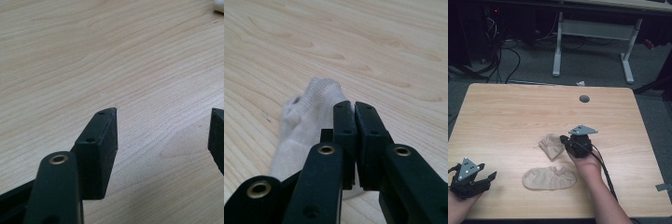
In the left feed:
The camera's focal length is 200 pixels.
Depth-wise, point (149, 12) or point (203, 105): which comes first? Pretty sure it's point (203, 105).
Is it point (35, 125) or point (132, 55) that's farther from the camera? Point (132, 55), I'd say.
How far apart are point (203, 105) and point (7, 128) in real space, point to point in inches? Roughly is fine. approx 6 inches
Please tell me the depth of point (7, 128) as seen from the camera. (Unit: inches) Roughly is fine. The camera is 7 inches from point (7, 128).
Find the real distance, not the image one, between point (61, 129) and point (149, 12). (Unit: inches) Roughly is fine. I'd say 7 inches.
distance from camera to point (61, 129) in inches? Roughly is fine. Roughly 7 inches.
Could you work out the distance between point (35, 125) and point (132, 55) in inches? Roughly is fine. Close to 4 inches.
